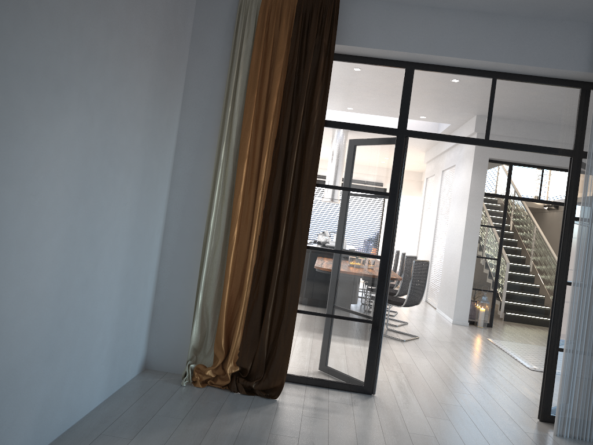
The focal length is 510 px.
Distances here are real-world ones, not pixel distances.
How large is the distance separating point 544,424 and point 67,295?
3.58 meters

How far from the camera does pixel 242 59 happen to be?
3.99 meters

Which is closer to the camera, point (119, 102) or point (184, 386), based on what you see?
point (119, 102)

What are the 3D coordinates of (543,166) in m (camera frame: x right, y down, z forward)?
(4.01, -0.69, 8.33)

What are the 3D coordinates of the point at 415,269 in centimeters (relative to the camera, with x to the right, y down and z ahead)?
(148, 76, 640)

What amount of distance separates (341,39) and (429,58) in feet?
2.32

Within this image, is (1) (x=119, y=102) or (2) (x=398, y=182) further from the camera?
(2) (x=398, y=182)

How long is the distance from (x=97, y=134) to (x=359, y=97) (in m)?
2.21

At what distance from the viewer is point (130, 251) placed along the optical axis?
339 cm

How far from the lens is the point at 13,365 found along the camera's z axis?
2235 millimetres

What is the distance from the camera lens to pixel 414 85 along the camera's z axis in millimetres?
4167

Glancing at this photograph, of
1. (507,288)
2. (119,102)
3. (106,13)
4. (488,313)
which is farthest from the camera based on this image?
(507,288)

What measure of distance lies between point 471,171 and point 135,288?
6.22 meters

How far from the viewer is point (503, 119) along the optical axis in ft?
13.5

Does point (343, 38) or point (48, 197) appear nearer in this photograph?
point (48, 197)

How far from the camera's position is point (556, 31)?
12.8 feet

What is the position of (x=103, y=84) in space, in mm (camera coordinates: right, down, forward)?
(-1020, -659, 2712)

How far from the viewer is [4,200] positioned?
6.63 ft

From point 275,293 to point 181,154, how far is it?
4.32 ft

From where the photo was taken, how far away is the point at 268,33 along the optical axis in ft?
13.1

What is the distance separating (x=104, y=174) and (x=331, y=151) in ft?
6.29

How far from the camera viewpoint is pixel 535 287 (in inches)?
397

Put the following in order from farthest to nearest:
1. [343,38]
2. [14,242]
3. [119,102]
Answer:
[343,38], [119,102], [14,242]
